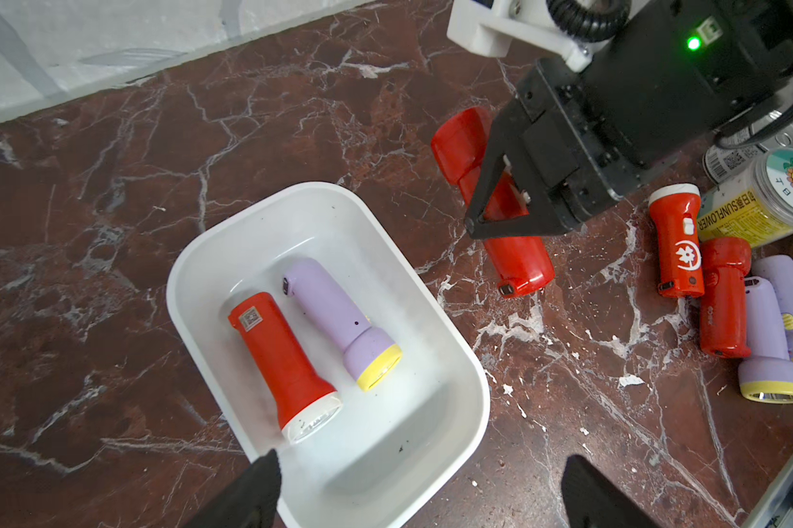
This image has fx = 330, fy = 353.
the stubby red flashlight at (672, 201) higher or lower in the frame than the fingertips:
higher
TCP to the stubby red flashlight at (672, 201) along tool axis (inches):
12
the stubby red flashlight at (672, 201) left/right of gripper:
right
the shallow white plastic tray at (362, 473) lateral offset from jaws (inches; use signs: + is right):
-2
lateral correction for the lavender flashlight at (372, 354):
left
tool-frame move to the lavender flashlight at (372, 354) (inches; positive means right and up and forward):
(-2, -3, 6)
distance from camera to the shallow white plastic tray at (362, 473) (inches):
11
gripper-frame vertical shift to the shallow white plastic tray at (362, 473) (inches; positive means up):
-7
